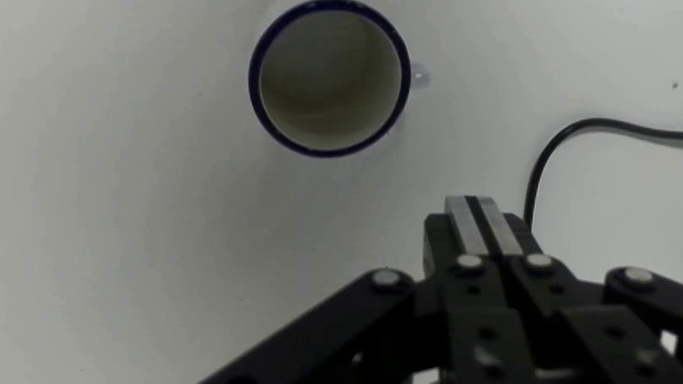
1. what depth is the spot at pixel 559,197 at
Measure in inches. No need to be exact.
19 in
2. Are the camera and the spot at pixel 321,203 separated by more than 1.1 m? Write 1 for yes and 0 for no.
0
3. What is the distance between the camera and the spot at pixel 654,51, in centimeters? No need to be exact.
44 cm
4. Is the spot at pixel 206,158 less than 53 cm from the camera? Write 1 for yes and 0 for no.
1
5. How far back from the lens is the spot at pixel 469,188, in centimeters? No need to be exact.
47 cm
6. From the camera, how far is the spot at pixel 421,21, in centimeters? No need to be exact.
40 cm
